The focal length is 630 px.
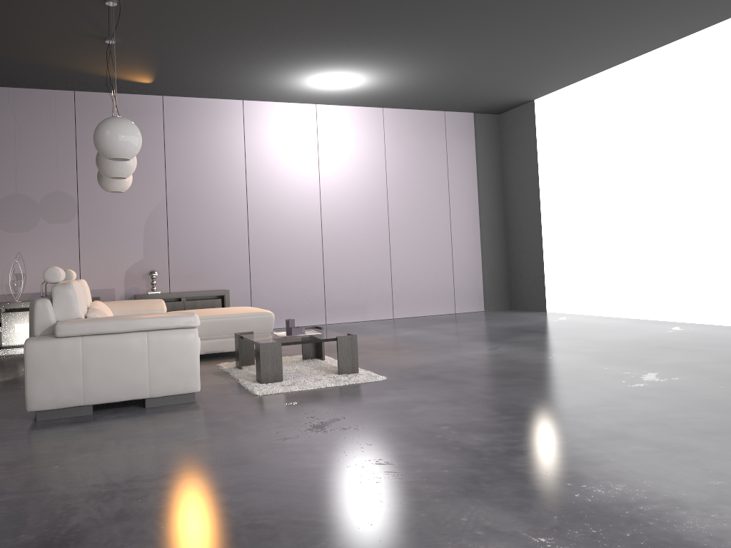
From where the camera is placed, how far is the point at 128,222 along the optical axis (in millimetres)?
7640

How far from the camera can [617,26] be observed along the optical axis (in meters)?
6.23

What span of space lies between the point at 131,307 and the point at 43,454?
3.24 m

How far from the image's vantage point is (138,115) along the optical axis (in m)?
7.75

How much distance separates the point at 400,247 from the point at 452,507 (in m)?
7.06

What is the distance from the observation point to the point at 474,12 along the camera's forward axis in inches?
224

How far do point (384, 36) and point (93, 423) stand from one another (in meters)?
4.41

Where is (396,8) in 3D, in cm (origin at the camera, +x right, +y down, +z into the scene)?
(27, -205, 552)

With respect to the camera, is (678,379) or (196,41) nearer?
(678,379)

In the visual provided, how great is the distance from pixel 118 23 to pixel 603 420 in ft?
16.5

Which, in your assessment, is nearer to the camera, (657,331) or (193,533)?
(193,533)

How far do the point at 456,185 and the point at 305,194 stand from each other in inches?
92.4

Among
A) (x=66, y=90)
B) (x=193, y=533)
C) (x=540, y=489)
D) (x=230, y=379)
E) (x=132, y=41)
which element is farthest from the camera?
(x=66, y=90)

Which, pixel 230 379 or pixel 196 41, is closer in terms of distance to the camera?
pixel 230 379

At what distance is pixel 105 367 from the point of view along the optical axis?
3.58m

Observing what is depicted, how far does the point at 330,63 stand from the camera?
6919mm

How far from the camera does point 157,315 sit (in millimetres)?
3731

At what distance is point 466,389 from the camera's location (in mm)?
3792

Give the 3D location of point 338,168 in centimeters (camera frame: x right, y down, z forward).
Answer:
(-37, -103, 870)

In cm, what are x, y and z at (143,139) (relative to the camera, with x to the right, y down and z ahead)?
(-272, -127, 776)

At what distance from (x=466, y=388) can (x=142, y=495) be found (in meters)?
2.11

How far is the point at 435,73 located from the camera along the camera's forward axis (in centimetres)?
750

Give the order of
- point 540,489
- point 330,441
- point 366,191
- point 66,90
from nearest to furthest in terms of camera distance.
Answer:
point 540,489 < point 330,441 < point 66,90 < point 366,191
